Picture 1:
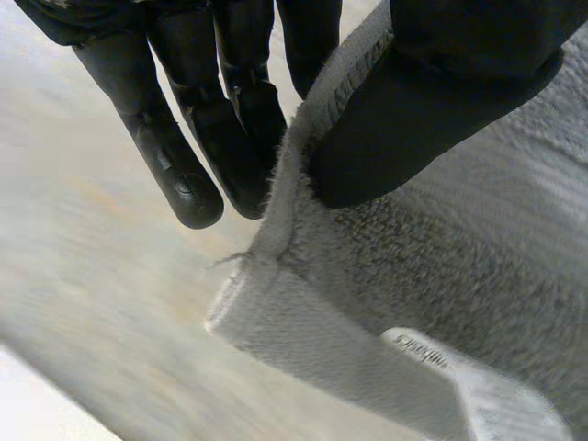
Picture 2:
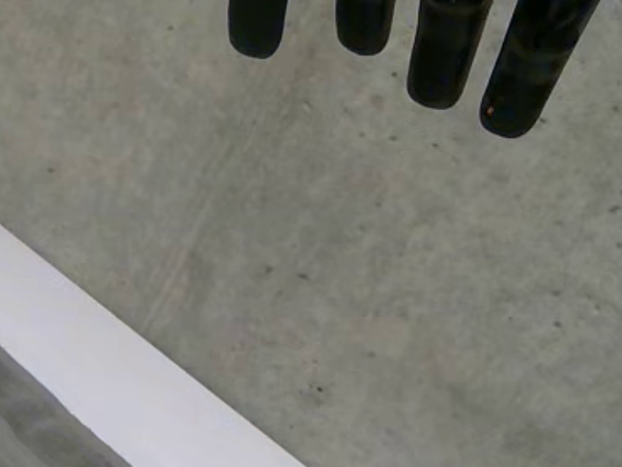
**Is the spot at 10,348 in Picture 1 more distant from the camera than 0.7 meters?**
no

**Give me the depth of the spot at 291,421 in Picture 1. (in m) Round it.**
0.47 meters or so.

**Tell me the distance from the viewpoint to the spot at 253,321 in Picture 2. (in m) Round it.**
Looks like 0.71 meters.

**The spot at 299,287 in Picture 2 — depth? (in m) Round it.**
It's 0.69 meters away.

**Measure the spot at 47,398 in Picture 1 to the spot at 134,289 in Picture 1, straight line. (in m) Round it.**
approx 0.17 meters

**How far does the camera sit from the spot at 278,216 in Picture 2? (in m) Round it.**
It's 0.70 meters away.

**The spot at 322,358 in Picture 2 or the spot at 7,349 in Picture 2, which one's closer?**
Closer: the spot at 7,349 in Picture 2

